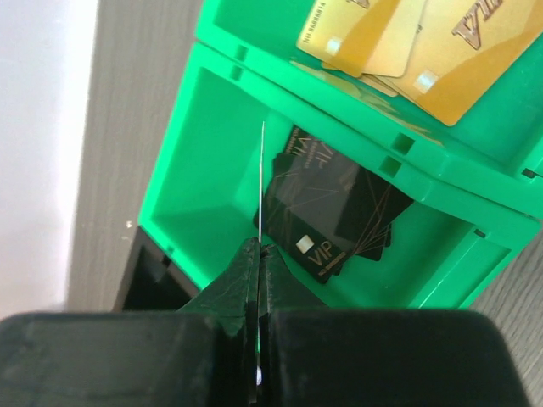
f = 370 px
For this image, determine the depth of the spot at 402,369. 3.1cm
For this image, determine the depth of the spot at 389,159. 13.6cm
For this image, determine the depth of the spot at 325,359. 3.2cm
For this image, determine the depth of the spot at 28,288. 47.1cm
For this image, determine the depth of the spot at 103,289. 42.3cm
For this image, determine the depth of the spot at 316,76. 14.6cm
